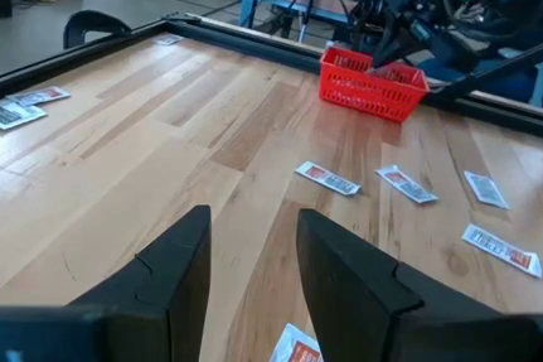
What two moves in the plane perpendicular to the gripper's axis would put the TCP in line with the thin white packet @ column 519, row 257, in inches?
Right by 10.0 in, down by 6.0 in.
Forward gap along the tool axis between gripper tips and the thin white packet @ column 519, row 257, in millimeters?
About 216 mm.
